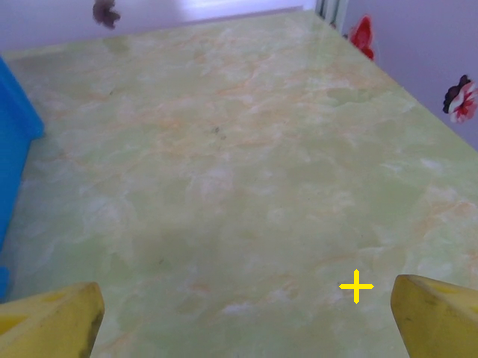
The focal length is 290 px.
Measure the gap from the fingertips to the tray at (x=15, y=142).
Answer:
220 mm.
